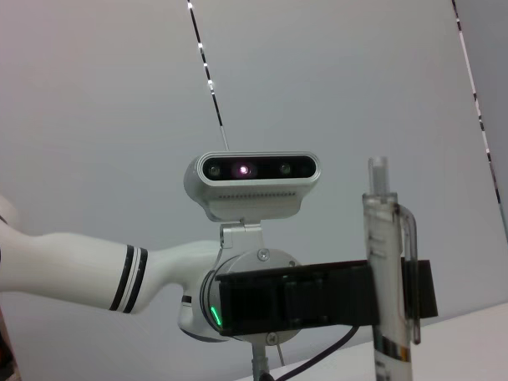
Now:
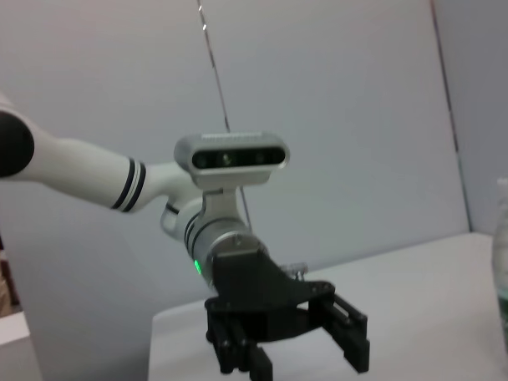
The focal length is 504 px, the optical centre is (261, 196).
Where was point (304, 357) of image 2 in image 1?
out of view
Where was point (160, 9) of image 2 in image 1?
[161, 59]
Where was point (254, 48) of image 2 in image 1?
[265, 92]
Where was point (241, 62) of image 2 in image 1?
[251, 108]
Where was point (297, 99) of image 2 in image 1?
[315, 144]
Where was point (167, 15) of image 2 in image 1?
[170, 64]
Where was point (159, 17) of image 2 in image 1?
[161, 67]
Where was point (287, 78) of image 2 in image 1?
[303, 122]
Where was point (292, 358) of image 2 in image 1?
out of view
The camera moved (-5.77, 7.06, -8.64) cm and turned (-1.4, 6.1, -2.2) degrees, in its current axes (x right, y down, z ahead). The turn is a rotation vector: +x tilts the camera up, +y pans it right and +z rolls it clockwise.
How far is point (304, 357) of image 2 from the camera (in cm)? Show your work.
In image 1: out of view, so can't triangulate
Estimated depth: about 59.6 cm
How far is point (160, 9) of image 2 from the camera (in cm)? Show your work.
In image 1: (161, 59)
Lens distortion: small
With the camera's turn undone = (161, 59) rotated by (1.4, -6.1, 2.2) degrees = (109, 37)
Shift in x = 109 - 160 = -51 px
Pixels from centre = 109 - 261 = -152 px
Depth = (focal length * move right - pixels from centre * move ahead) / shift = (504 * (-5.77) - (-152) * (-8.64)) / (-51) = (-2908.08 - 1313.28) / (-51) = -4221.36 / (-51) = 82.8 cm
